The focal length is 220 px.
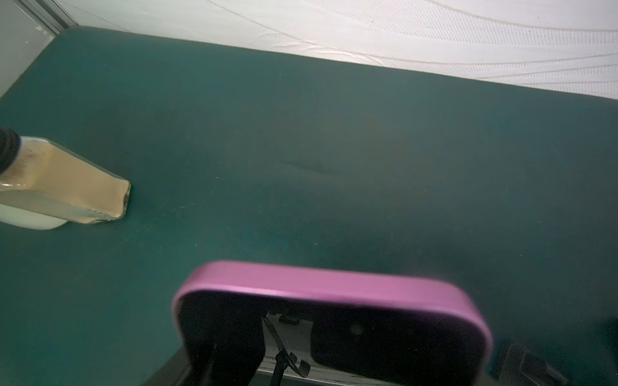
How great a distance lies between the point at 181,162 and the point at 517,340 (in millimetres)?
361

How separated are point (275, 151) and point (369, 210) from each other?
4.85 inches

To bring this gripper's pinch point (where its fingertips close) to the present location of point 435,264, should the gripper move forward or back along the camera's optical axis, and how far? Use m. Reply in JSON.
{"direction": "forward", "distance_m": 0.108}

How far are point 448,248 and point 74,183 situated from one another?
0.336 meters

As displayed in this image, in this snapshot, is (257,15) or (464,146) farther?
(257,15)

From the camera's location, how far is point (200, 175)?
0.803 feet

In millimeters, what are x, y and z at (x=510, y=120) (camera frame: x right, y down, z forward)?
(227, -73, 260)

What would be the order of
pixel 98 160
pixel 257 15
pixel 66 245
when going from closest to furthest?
pixel 66 245 → pixel 98 160 → pixel 257 15

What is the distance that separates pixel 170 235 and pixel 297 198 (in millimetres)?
133

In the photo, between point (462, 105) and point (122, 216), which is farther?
point (462, 105)

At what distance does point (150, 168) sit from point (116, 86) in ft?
0.498

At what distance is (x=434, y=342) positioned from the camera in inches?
1.86

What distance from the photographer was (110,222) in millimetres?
227

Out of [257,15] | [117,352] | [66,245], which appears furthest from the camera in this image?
[257,15]

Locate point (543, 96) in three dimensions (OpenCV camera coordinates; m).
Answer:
(0.280, -0.106, 0.272)

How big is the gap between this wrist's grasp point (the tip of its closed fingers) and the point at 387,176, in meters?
0.171

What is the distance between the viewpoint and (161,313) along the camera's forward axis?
19.4cm

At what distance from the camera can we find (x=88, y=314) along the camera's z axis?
0.641 feet

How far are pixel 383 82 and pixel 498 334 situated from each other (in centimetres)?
27.6

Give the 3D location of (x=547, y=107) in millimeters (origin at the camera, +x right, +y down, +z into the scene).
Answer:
(279, -91, 266)

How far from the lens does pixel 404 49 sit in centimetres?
28.8

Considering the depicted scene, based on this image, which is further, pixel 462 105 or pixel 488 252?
pixel 462 105

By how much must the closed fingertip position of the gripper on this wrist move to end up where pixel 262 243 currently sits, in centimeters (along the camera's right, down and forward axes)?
(-5.6, 0.2, 12.0)

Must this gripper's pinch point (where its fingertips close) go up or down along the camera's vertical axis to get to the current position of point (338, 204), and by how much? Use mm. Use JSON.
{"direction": "up", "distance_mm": 32}

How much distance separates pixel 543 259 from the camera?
0.201m

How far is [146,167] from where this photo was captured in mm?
251

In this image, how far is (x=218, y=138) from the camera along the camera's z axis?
0.263 meters
